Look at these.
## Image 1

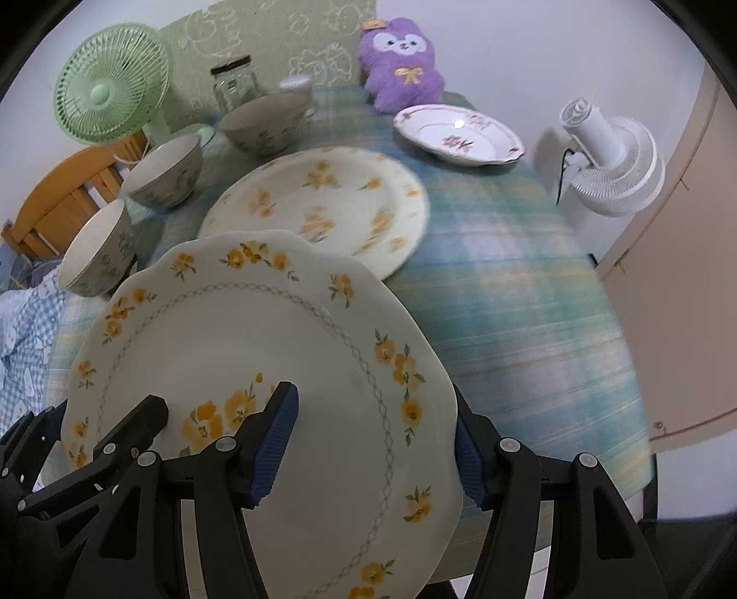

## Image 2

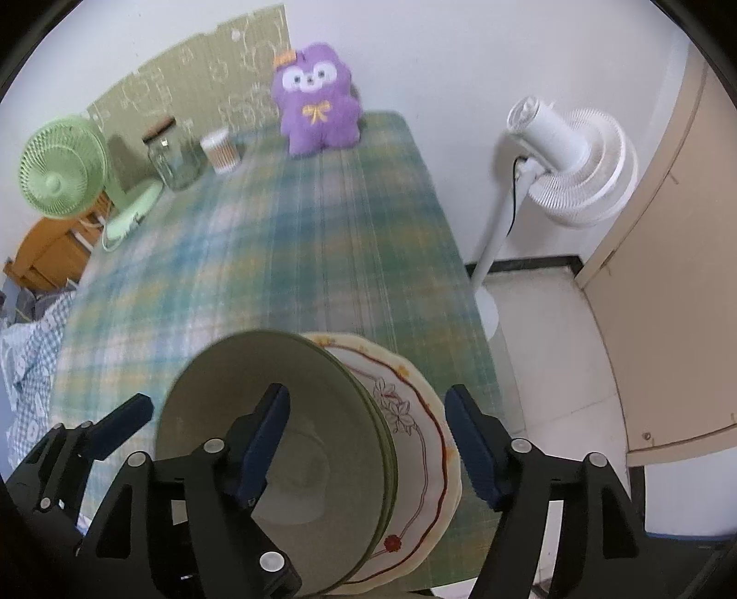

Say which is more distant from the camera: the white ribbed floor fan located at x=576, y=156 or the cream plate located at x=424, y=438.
the white ribbed floor fan
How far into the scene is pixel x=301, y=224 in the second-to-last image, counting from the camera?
roughly 0.255 metres
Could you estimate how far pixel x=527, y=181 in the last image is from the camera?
roughly 0.477 metres
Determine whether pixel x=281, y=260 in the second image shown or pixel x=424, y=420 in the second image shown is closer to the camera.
pixel x=424, y=420 in the second image shown
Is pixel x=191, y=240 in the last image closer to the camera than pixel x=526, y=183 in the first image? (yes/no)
no
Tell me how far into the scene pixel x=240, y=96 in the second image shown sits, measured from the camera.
roughly 0.399 metres
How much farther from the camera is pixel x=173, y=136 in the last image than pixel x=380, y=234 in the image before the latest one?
0.121 metres
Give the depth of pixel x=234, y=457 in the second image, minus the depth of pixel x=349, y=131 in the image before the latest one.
-0.285 metres
